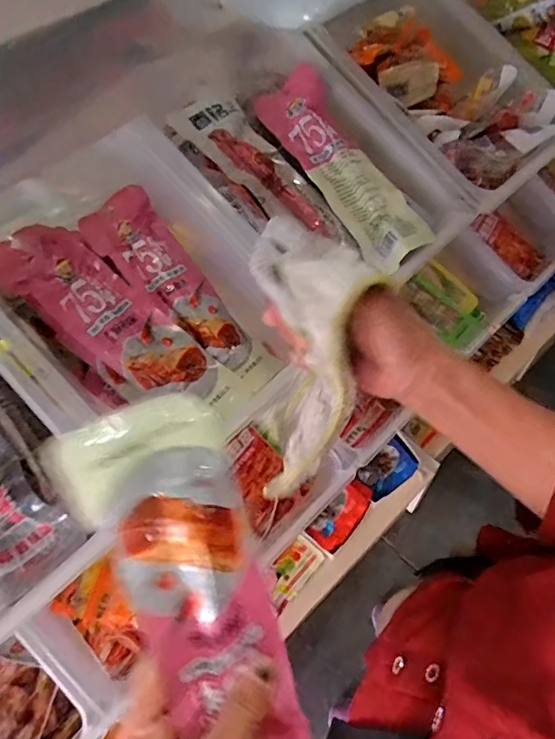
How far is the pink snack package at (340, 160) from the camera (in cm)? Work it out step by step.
Endpoints: (281, 86), (407, 255)
True span ≈ 21.7 cm
Span in pixels = √((407 − 281)² + (255 − 86)²) = 211 px
Focal length ≈ 500 px
Distance from the camera = focal length × true span / span in pixels = 500 × 21.7 / 211 = 51.4 cm
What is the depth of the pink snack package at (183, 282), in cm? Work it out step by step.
Endpoints: (108, 200), (254, 389)
True span ≈ 23.8 cm
Span in pixels = √((254 − 108)² + (389 − 200)²) = 239 px
Distance from the camera = focal length × true span / span in pixels = 500 × 23.8 / 239 = 49.8 cm
